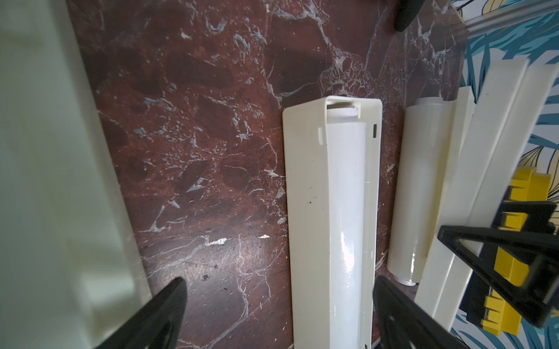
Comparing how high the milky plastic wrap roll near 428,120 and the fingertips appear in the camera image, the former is higher.
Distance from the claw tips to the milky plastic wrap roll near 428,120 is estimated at 374 mm.
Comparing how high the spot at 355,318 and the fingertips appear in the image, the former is lower.
